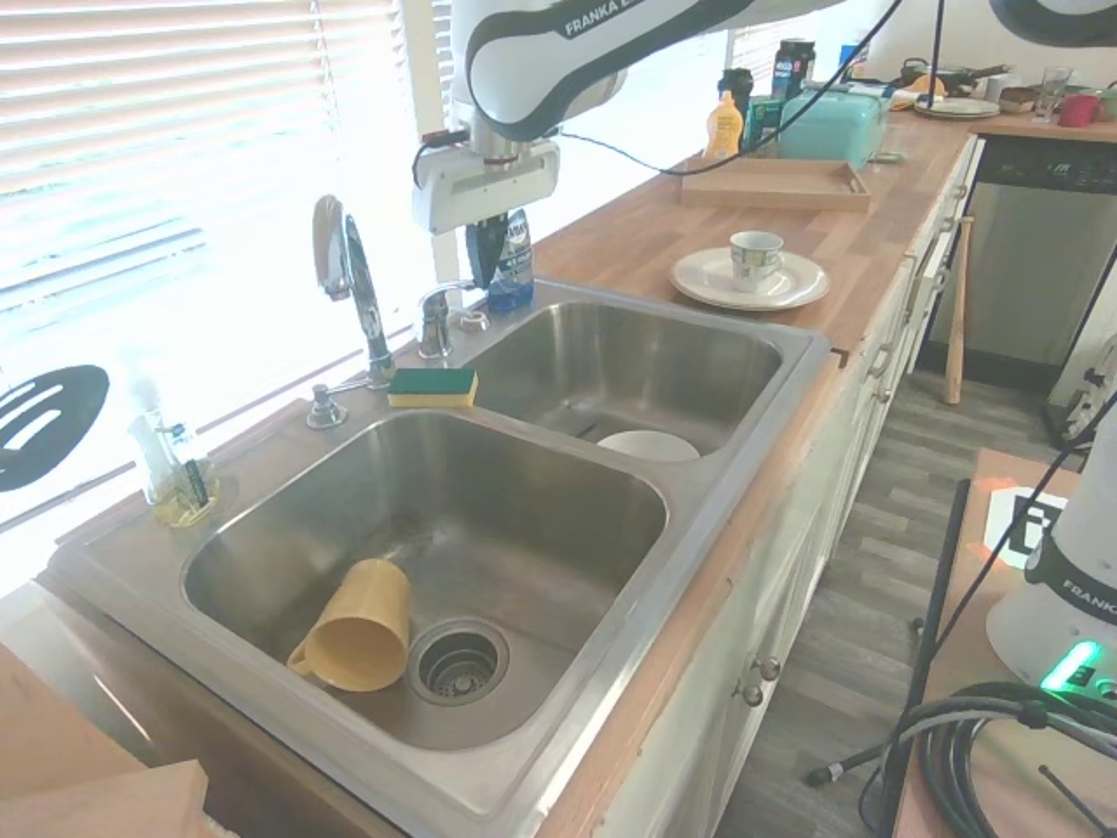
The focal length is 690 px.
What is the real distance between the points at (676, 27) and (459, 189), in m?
0.293
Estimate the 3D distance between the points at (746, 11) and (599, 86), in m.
0.155
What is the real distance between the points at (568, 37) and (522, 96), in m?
0.057
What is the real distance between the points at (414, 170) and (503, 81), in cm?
16.3
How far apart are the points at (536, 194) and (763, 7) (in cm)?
36.1
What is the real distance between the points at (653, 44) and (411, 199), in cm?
30.5
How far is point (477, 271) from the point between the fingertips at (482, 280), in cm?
1.9
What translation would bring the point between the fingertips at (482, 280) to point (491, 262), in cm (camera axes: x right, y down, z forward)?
1.3, -1.7, -2.2
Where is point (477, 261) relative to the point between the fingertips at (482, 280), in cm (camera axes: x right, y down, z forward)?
-0.3, -1.7, -3.0
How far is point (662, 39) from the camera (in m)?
0.515
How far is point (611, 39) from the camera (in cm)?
52.4
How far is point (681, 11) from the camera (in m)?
0.500
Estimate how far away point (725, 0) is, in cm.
48.9
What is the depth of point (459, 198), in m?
0.729
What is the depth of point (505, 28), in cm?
54.8
